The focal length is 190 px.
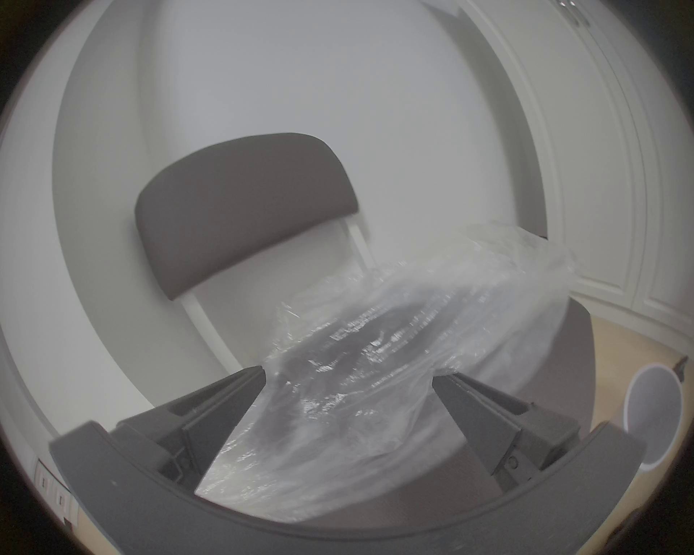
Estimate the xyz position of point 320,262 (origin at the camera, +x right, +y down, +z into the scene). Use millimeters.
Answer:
(-60, -34, 415)

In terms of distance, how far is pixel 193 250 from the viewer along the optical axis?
0.704 feet

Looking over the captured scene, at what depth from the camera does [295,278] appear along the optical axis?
40.1 centimetres

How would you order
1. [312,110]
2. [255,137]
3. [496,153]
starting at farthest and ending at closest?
[496,153], [312,110], [255,137]

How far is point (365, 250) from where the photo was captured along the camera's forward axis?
1.344 feet

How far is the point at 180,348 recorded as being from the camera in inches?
7.83

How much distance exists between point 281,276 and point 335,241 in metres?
0.143

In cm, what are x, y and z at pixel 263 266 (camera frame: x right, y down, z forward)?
(-17.4, -2.4, 36.8)

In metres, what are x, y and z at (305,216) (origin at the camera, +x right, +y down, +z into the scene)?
(-0.071, -0.106, 0.308)

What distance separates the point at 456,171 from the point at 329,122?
43.6cm

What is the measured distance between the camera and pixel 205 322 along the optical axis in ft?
0.802

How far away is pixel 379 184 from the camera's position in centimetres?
43.7

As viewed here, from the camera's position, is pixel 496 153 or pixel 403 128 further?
pixel 496 153

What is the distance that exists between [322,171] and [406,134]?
31.3 cm

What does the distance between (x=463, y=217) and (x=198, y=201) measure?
28.35 inches

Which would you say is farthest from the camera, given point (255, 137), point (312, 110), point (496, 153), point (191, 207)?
point (496, 153)

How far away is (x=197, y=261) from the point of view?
0.219m

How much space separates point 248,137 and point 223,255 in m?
0.217

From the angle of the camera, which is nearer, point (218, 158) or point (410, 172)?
point (218, 158)

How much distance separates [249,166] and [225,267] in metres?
0.166

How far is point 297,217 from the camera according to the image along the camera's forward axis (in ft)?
0.983

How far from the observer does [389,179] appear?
44.3 centimetres

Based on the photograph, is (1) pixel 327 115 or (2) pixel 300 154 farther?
(1) pixel 327 115
